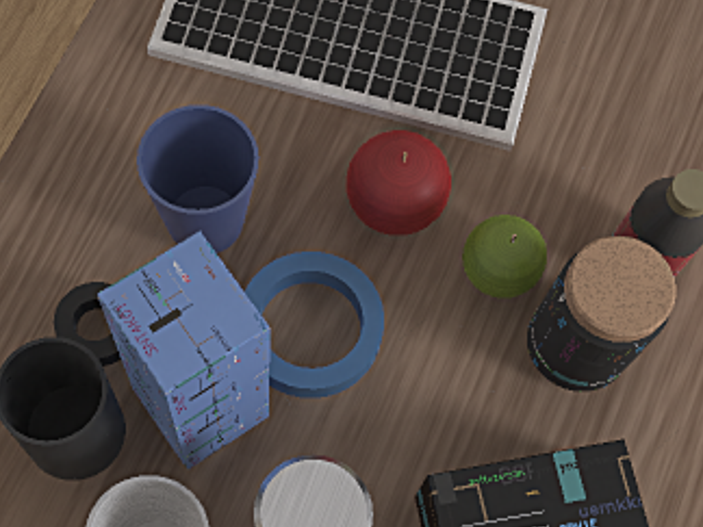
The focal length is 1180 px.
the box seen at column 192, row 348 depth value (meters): 0.666
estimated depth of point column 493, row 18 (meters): 0.978
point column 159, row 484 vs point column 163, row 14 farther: point column 163, row 14
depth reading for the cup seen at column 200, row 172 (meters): 0.900
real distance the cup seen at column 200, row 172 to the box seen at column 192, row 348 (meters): 0.263
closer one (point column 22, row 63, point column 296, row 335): point column 296, row 335
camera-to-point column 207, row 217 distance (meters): 0.813
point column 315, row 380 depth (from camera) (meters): 0.841
